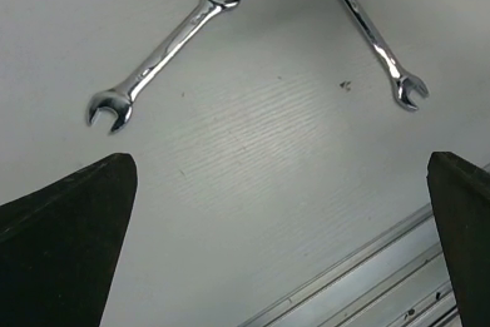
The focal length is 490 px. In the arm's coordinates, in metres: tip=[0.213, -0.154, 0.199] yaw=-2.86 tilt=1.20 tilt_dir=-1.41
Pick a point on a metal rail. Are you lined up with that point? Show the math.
Metal rail: pixel (409, 261)
Going straight down, the gripper lands at: (209, 217)
Error right in the picture ≈ 0.153 m
Error up in the picture ≈ -0.031 m
Picture right, in the arm's axes = (cos(yaw), sin(yaw)) = (cos(-2.86), sin(-2.86)) = (-0.961, -0.278)
Picture up, in the arm's axes = (-sin(yaw), cos(yaw)) = (0.278, -0.961)
Move = error right × picture right + error up × picture up = 0.153 × (-0.961, -0.278) + (-0.031) × (0.278, -0.961) = (-0.156, -0.013) m
Target = tip + move = (0.213, -0.154) + (-0.156, -0.013) = (0.057, -0.167) m
Distance to move = √((-0.156)² + (-0.013)²) = 0.157 m
Lined up (within 0.02 m)? 0.157 ≥ 0.02, so no
